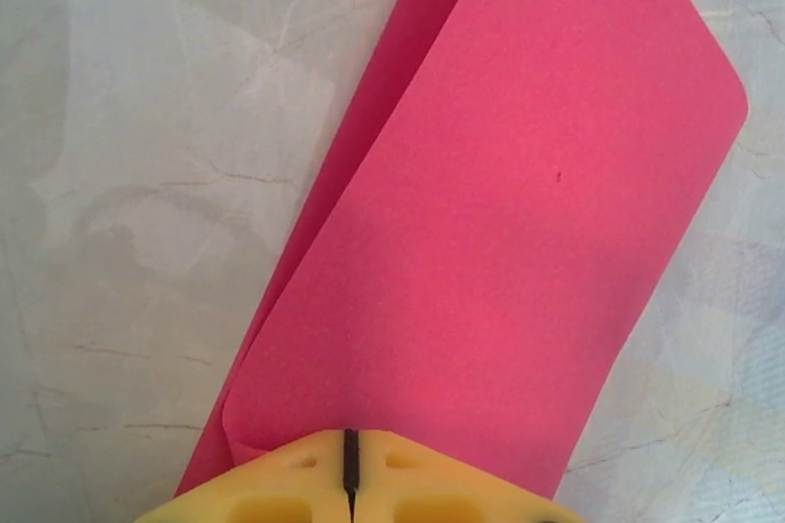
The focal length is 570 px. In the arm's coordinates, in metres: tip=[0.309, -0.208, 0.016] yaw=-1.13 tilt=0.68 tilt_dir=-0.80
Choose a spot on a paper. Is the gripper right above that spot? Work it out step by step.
Paper: pixel (453, 302)
Spot straight below the gripper: (345, 457)
Offset right in the image: about 0.022 m
Offset up in the image: about 0.024 m
Image right, in the arm's axes = (cos(yaw), sin(yaw)) = (cos(-1.13), sin(-1.13)) = (0.427, -0.904)
Image up, in the arm's axes = (-sin(yaw), cos(yaw)) = (0.904, 0.427)
Move = offset right * image right + offset up * image up = 0.022 * (0.427, -0.904) + 0.024 * (0.904, 0.427) = (0.031, -0.010) m
Goal = tip + move = (0.309, -0.208) + (0.031, -0.010) = (0.340, -0.218) m
Distance to move = sqrt(0.031^2 + (-0.010)^2) = 0.033 m
Lined up (within 0.02 m)? 0.033 >= 0.02, so no
